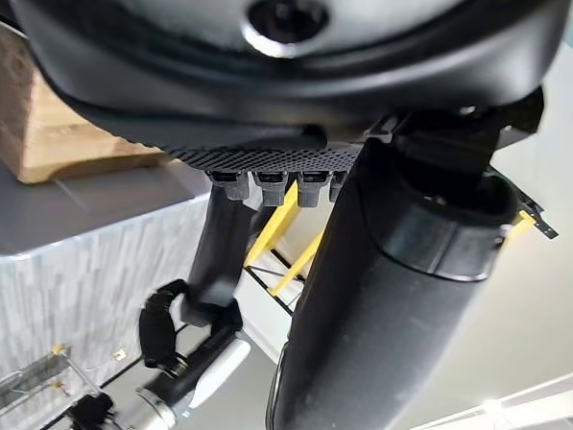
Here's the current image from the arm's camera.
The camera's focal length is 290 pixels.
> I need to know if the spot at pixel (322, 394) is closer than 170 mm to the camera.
Yes.
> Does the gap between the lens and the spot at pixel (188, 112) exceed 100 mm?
No.
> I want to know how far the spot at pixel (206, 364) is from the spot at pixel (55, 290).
1211 mm.
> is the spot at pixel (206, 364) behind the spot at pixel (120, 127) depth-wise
Yes.
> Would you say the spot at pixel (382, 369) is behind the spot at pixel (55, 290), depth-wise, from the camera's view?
No.
